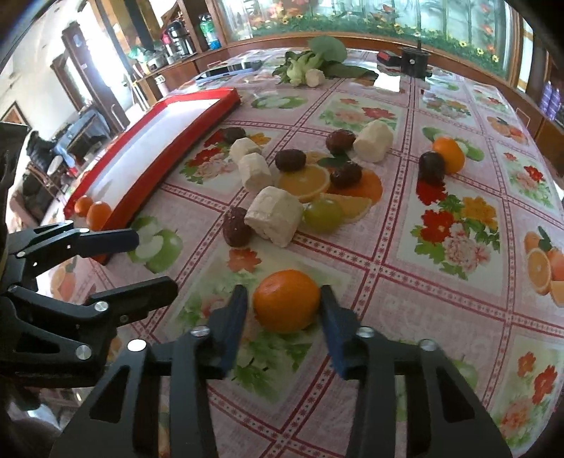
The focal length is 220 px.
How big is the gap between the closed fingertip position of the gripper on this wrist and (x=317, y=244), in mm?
42

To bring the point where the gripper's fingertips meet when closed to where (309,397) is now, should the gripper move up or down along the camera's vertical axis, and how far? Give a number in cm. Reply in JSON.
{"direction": "down", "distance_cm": 5.4}

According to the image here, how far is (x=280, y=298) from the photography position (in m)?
0.101

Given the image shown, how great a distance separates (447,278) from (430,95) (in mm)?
320

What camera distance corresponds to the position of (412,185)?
0.510 ft

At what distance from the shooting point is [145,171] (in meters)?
0.186

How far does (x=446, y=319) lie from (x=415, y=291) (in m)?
0.030

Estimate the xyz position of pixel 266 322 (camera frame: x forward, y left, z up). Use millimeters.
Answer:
(104, 7, -45)

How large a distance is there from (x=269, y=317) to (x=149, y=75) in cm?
204.7

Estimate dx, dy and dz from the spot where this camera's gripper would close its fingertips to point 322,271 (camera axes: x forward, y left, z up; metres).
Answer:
(0.006, -0.026, 0.014)

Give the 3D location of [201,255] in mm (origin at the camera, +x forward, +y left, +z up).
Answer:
(158, 60, -15)

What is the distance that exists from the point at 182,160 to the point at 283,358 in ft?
0.766

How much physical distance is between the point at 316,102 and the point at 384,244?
213 mm

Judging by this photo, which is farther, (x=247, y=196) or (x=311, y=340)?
(x=247, y=196)

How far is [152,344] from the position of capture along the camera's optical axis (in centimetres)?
12.4

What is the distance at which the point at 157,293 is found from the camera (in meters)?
0.100

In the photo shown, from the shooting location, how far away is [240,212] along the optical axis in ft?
0.489

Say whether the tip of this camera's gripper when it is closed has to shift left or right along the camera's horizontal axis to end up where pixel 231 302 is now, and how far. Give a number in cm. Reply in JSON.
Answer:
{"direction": "left", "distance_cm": 2.5}

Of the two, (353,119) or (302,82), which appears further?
(302,82)

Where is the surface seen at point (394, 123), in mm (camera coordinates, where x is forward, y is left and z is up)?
(202, -133, 130)

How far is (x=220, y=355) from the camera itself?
6.8 cm

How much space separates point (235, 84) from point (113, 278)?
40.4 cm

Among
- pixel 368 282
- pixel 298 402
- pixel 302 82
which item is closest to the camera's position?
pixel 298 402

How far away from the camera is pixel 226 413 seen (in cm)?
9.5

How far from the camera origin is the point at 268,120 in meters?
0.239

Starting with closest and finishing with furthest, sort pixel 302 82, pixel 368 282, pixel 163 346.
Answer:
pixel 163 346, pixel 368 282, pixel 302 82
